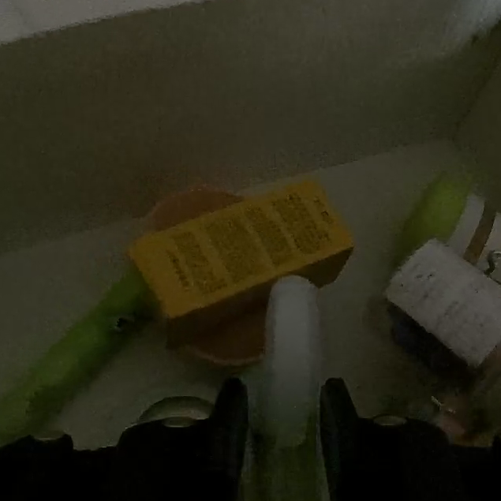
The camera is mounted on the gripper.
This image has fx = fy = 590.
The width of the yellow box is 33 millimeters.
